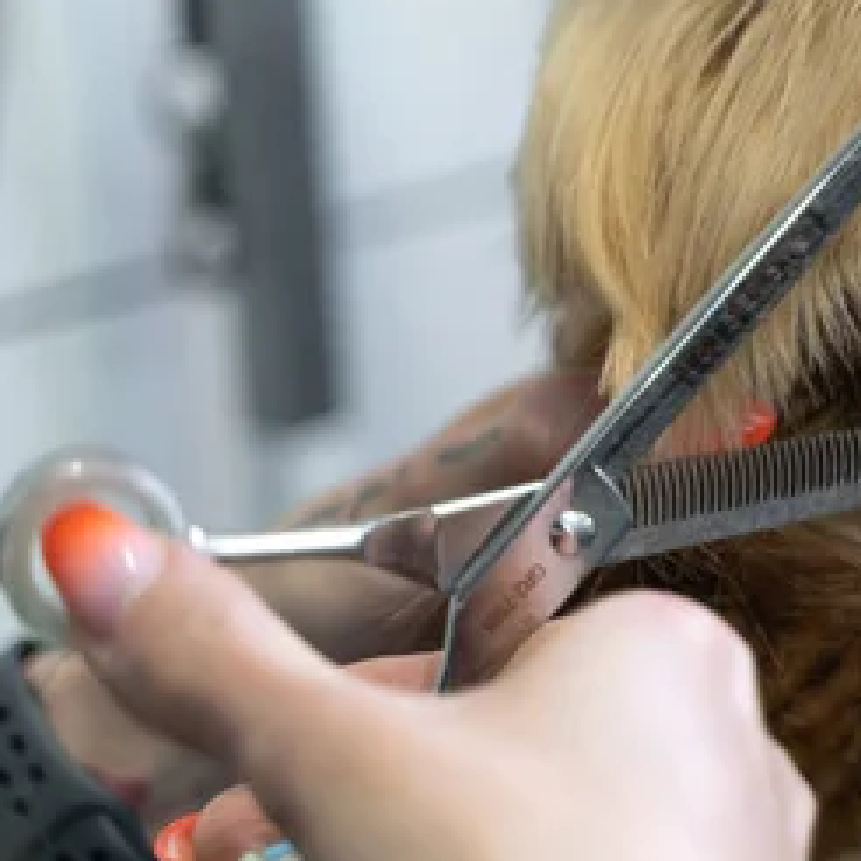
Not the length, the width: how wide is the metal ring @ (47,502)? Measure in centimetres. 2.4 centimeters
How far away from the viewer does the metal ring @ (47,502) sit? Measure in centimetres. 49.6 centimeters
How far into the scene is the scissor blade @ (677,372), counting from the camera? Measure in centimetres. 51.2 centimeters
